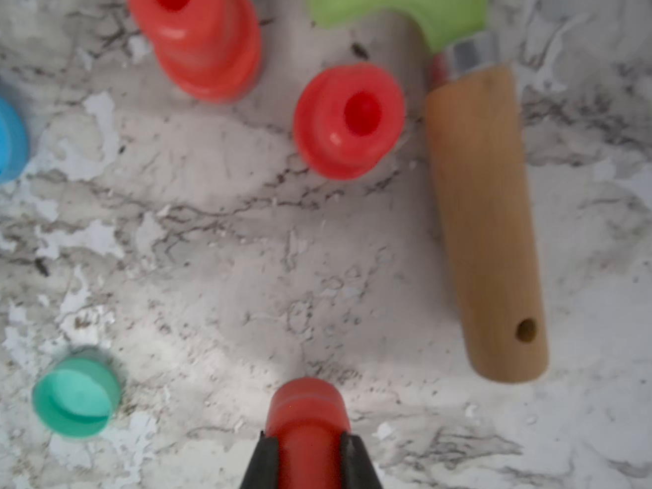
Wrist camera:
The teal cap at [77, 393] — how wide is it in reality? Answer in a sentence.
Width-wise, the teal cap at [77, 393] comes in at 2.9 cm.
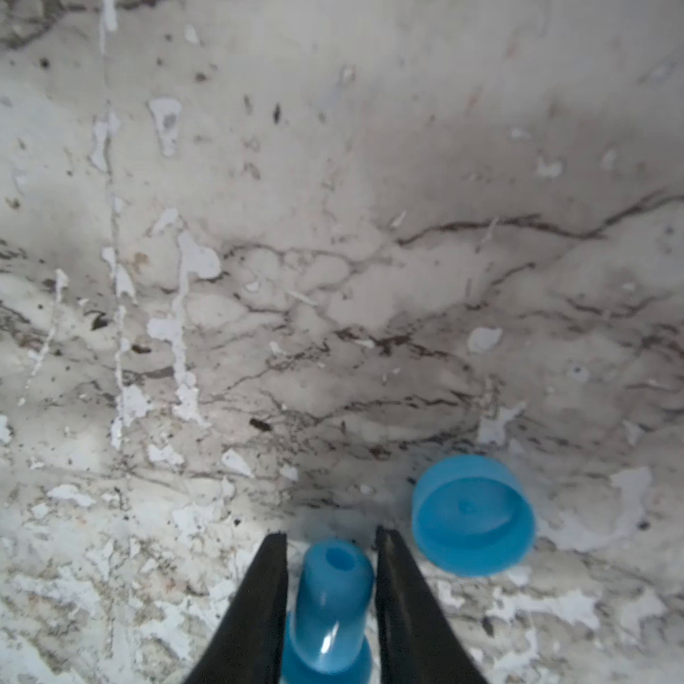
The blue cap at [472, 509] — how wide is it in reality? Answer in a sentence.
Width-wise, the blue cap at [472, 509] comes in at 2.6 cm.
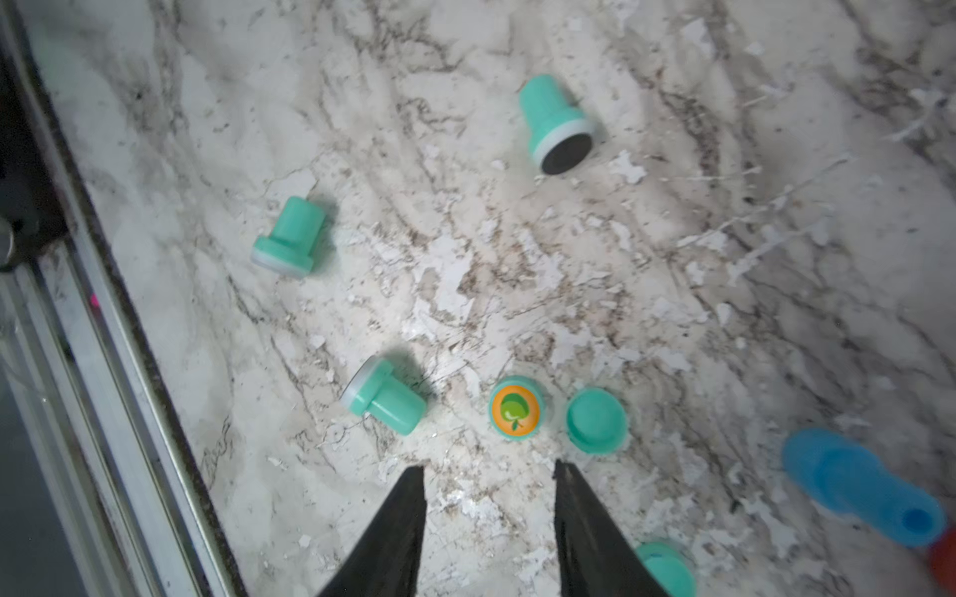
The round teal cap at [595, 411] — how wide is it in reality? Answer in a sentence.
Width-wise, the round teal cap at [595, 411] comes in at 2.6 cm.
